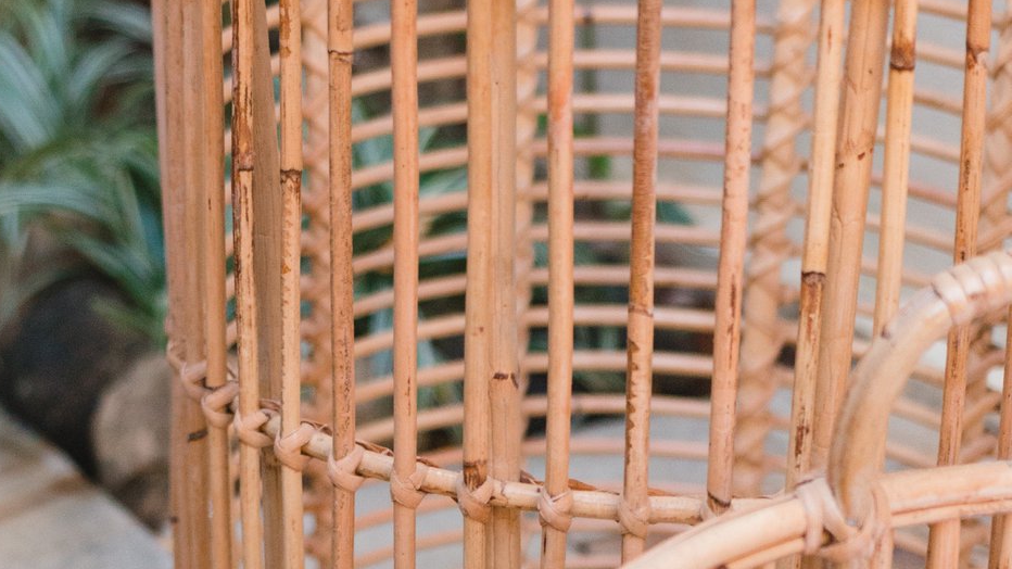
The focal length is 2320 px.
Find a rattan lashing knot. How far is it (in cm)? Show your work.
Location: (834, 521)
Opposite edges: (795, 488), (868, 551)
Apparent span = √((868 - 795)² + (551 - 488)²) = 96 px
True span ≈ 3.1 cm
Distance from the camera = focal length · true span / apparent span = 2320 · 3.1 / 96 = 74.9 cm
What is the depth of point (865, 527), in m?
0.76
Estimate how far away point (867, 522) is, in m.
0.76
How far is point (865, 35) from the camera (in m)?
0.82
